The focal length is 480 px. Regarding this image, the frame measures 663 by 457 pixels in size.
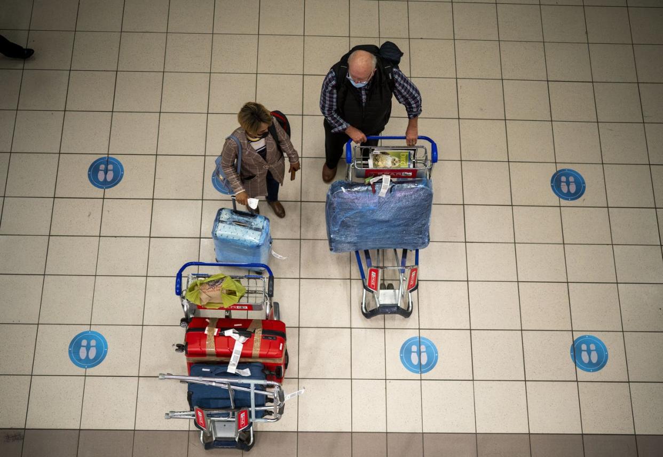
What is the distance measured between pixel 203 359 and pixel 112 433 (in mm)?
1216

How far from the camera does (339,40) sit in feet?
16.9

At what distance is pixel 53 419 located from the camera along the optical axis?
404 centimetres

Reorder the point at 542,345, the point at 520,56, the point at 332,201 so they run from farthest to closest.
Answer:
the point at 520,56 → the point at 542,345 → the point at 332,201

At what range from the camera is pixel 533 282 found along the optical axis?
176 inches

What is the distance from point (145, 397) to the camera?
4086 millimetres

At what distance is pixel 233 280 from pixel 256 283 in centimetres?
62

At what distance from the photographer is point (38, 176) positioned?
4.64m

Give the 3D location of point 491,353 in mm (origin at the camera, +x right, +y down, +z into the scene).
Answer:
(1416, 1105, 4266)

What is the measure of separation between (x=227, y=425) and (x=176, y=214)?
201 cm

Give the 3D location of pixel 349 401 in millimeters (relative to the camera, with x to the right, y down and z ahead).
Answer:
(152, 1467, 4105)

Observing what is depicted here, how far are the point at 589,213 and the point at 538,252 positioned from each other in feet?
2.18

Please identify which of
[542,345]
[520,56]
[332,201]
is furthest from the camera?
[520,56]

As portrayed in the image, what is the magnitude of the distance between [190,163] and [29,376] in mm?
2323

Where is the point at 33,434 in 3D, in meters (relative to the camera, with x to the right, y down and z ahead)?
(-2.47, 1.71, 4.00)

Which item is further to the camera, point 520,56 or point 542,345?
point 520,56

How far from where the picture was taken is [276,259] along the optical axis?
445 cm

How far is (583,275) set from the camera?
449 centimetres

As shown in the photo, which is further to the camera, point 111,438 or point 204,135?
point 204,135

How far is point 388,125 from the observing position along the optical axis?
16.0 ft

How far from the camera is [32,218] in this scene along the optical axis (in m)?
4.52

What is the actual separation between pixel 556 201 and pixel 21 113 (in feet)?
17.6
